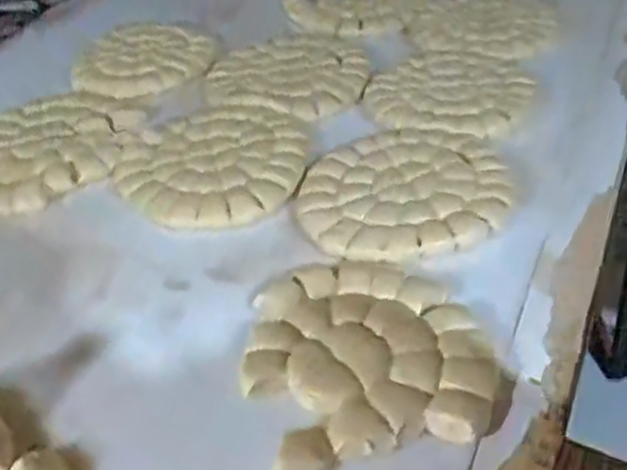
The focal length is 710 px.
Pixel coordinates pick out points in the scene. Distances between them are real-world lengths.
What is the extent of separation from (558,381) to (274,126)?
558 mm

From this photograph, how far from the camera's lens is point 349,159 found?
3.217 ft

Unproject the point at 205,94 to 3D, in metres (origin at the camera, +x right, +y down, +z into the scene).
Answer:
(-0.176, -0.229, 1.151)

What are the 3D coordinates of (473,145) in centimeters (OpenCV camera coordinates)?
(22.4, -12.6, 99.6)

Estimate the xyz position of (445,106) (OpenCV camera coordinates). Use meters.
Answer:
(0.200, -0.195, 1.082)

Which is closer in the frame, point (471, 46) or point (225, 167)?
point (225, 167)

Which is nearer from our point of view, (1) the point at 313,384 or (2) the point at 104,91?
(1) the point at 313,384

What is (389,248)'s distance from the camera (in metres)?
0.836

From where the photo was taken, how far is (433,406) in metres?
0.648

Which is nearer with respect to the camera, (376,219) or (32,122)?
(376,219)

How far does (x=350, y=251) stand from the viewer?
2.760 feet

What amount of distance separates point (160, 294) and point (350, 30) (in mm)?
733

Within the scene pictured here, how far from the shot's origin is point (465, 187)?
894 millimetres

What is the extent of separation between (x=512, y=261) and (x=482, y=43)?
530 millimetres

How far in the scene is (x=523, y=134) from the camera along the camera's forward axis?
1.082 metres

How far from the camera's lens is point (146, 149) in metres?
1.028

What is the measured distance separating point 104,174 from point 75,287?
24.0 cm

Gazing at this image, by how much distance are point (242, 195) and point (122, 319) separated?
8.84 inches

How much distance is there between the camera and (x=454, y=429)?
64.0 cm

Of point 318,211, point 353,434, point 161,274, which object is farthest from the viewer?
point 318,211

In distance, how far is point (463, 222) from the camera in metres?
0.844

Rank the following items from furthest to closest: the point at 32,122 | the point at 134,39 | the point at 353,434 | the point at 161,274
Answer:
1. the point at 134,39
2. the point at 32,122
3. the point at 161,274
4. the point at 353,434

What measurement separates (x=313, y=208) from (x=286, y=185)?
0.178 ft
